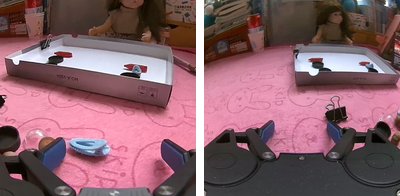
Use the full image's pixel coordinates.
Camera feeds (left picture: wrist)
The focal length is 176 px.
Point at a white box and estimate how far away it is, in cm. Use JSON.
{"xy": [93, 83], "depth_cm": 25.2}
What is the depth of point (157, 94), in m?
0.232
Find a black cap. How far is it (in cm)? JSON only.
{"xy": [5, 139], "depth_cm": 15.8}
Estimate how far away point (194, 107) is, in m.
0.245
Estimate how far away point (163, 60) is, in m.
0.411
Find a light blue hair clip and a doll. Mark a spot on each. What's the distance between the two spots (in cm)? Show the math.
Light blue hair clip: pixel (90, 147), depth ≈ 15.5 cm
Doll: pixel (130, 16), depth ≈ 47.2 cm
Offset across the image ≈ 29.0 cm
Depth offset = 47.2 - 15.5 = 31.7 cm
Total distance = √(offset across the image² + depth offset²) = √(29.0² + 31.7²) = 43.0 cm
